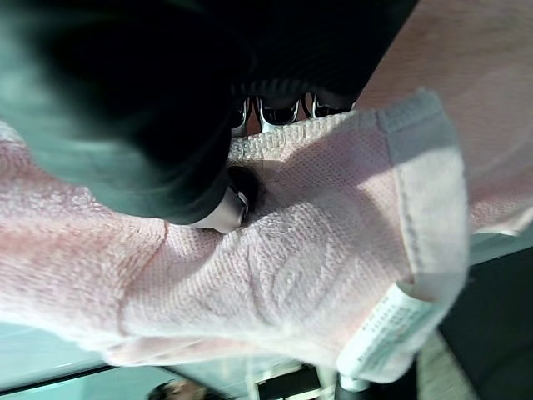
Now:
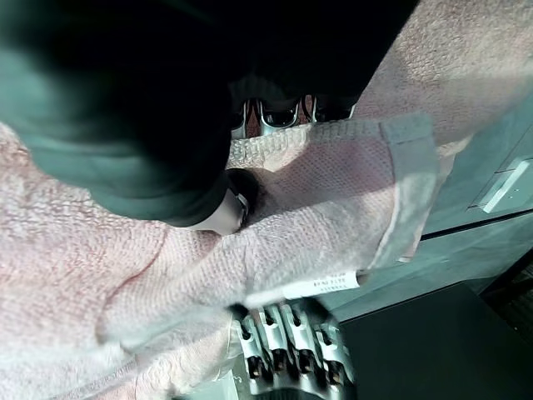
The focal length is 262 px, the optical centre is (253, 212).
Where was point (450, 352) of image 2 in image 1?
out of view
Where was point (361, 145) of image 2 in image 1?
moved
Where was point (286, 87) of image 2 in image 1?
on the gripper
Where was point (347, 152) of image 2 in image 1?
moved
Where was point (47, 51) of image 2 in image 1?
on the gripper
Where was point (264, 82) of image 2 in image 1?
on the gripper
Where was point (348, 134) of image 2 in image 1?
moved
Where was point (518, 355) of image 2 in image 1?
out of view
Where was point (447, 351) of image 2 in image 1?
out of view
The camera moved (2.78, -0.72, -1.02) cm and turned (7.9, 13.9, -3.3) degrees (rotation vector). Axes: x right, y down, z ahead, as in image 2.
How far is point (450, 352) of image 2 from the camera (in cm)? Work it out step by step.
Match in image 1: out of view, so can't triangulate
Estimated depth ≈ 48.7 cm
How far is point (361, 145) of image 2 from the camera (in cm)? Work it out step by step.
Match in image 1: it moved, so can't triangulate
Estimated depth ≈ 10.4 cm
